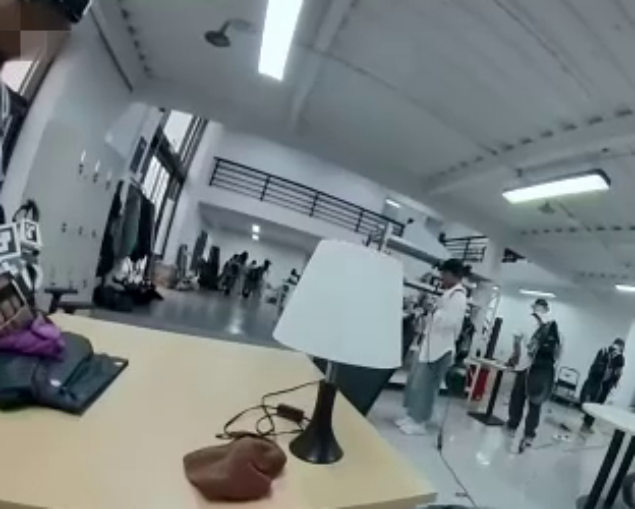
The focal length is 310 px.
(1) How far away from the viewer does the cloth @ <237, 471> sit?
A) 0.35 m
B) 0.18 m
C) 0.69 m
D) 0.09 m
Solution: A)
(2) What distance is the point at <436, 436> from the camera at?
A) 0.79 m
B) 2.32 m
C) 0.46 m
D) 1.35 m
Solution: B)
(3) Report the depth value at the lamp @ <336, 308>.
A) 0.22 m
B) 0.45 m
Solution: B)
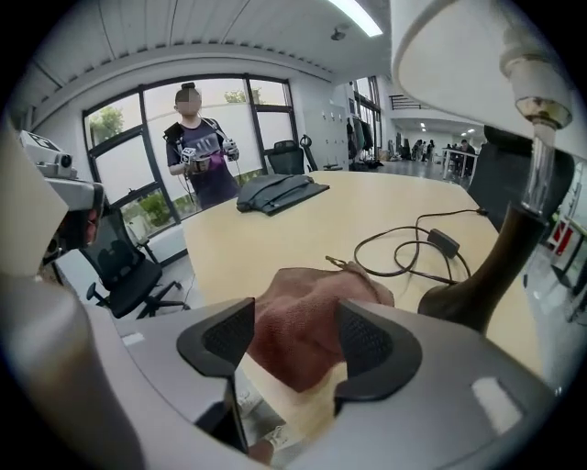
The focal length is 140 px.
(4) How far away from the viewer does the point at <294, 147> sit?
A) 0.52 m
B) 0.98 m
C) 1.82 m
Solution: C)
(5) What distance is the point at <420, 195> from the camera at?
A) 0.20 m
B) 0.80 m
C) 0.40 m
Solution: C)
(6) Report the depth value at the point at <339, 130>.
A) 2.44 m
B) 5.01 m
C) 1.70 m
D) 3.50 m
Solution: A)
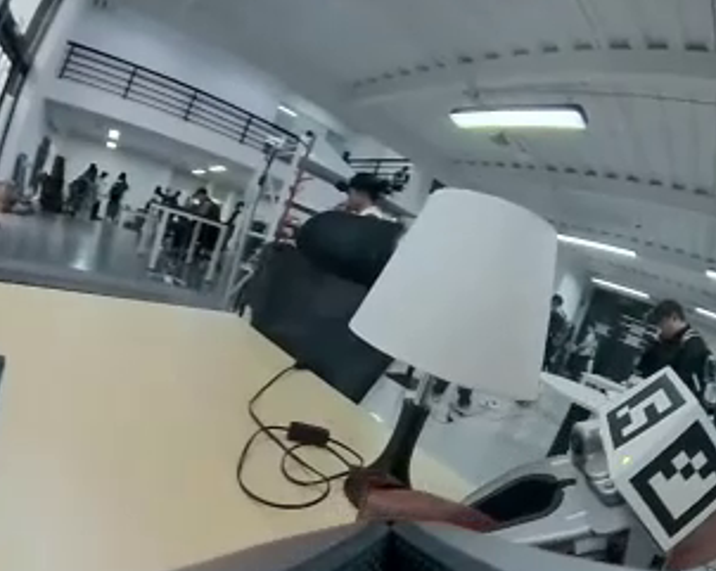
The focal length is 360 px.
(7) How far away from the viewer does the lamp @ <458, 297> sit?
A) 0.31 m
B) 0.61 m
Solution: A)
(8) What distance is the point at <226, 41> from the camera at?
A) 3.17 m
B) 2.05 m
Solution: A)
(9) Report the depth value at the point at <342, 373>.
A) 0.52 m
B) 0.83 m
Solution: B)
